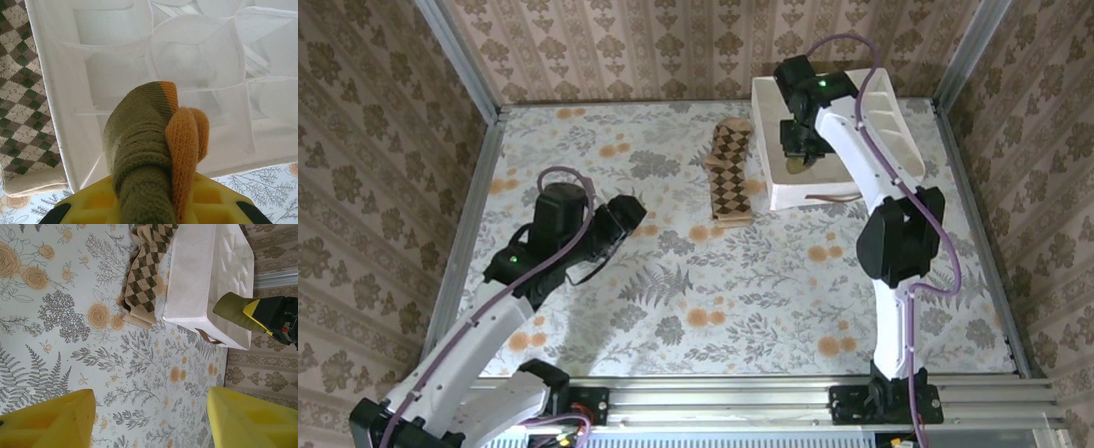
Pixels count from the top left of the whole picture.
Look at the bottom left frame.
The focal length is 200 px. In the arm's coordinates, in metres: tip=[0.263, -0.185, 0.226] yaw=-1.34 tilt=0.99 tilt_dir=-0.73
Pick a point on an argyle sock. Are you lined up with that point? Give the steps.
Argyle sock: at (149, 272)
Spot straight below the gripper: (5, 361)
Error right in the image ≈ 0.239 m
Error up in the image ≈ 0.153 m
Image right, in the arm's axes = (cos(yaw), sin(yaw)) = (cos(-1.34), sin(-1.34)) = (0.229, -0.973)
Image up, in the arm's axes = (-sin(yaw), cos(yaw)) = (0.973, 0.229)
Move = error right · image right + error up · image up = 0.239 · (0.229, -0.973) + 0.153 · (0.973, 0.229) = (0.204, -0.198) m
Target = tip + move = (0.263, -0.185) + (0.204, -0.198) = (0.467, -0.383) m
Distance to move = √(0.204² + (-0.198)²) = 0.284 m
Lined up (within 0.02 m)? 0.284 ≥ 0.02, so no
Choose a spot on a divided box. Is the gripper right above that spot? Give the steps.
Divided box: at (197, 262)
Spot straight below the gripper: (5, 361)
Error right in the image ≈ 0.314 m
Error up in the image ≈ 0.179 m
Image right, in the arm's axes = (cos(yaw), sin(yaw)) = (cos(-1.34), sin(-1.34)) = (0.229, -0.973)
Image up, in the arm's axes = (-sin(yaw), cos(yaw)) = (0.973, 0.229)
Move = error right · image right + error up · image up = 0.314 · (0.229, -0.973) + 0.179 · (0.973, 0.229) = (0.246, -0.265) m
Target = tip + move = (0.263, -0.185) + (0.246, -0.265) = (0.509, -0.450) m
Distance to move = √(0.246² + (-0.265)²) = 0.362 m
Lined up (within 0.02 m)? 0.362 ≥ 0.02, so no
